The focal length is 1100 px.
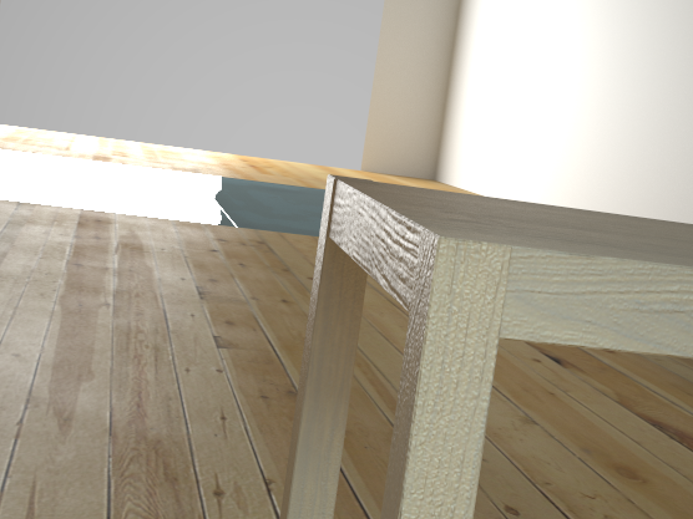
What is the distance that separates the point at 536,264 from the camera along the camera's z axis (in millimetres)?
591

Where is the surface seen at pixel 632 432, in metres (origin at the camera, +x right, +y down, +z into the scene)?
(0.50, 0.30, 2.02)

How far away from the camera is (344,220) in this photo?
2.84 ft

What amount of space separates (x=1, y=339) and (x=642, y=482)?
3.67ft

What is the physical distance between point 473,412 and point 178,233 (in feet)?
10.6

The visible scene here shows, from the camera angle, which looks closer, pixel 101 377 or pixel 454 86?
pixel 101 377

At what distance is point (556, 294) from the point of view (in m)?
0.60

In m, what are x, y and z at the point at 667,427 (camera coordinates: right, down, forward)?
(0.59, 0.30, 2.10)

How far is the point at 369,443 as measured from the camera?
67.6 inches

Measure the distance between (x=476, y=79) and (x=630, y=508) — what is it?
24.2 ft

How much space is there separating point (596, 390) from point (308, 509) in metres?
1.45

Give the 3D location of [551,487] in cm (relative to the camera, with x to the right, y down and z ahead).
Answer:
(29, 32, 164)

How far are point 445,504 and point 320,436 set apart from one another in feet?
1.22

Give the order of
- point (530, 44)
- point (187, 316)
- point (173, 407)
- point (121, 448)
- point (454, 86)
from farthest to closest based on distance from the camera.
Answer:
point (454, 86), point (530, 44), point (187, 316), point (173, 407), point (121, 448)

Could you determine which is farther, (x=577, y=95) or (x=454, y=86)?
(x=454, y=86)

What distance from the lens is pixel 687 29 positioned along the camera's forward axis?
561cm

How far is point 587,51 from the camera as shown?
6.75 m

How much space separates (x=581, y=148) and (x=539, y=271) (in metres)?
6.30

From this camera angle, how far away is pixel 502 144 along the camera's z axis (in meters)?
8.02

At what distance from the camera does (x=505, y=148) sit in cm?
796

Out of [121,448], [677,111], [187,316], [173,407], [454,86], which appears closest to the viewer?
[121,448]

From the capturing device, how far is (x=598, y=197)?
643cm

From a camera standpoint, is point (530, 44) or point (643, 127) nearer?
point (643, 127)
